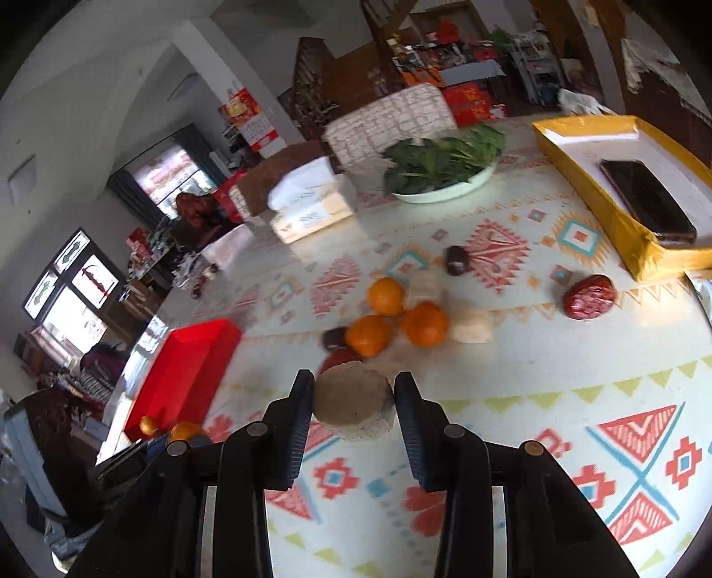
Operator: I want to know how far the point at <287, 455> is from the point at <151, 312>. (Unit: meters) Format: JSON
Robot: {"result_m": 4.740}
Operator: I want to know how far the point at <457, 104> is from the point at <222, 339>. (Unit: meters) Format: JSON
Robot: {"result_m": 2.194}
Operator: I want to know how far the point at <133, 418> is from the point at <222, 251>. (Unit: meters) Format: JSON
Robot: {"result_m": 0.564}
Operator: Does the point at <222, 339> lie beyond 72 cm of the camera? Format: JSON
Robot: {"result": false}
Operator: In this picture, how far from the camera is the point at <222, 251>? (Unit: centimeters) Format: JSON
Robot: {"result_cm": 77.1}
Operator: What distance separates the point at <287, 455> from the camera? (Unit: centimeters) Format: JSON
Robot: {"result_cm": 7.1}
